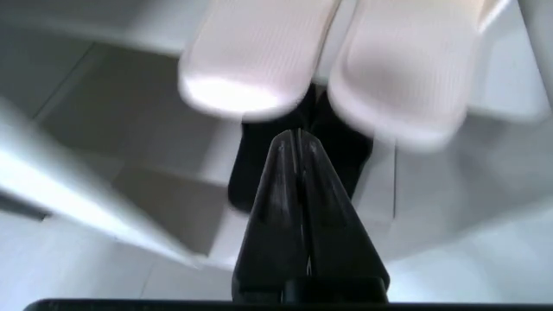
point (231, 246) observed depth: 0.565 m.
